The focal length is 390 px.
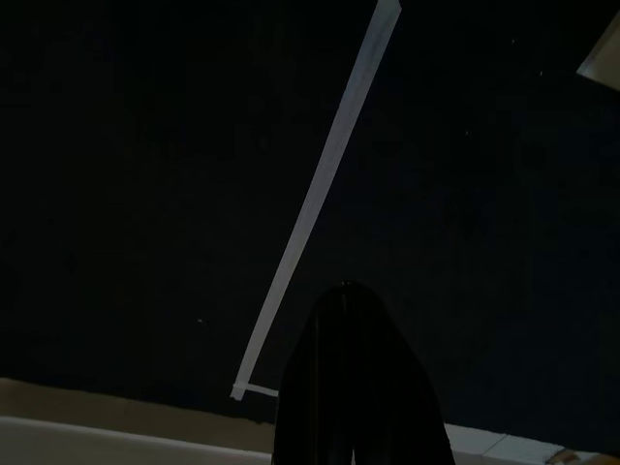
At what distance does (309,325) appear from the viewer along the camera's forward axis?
8.4 cm

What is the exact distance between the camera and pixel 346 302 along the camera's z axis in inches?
3.35
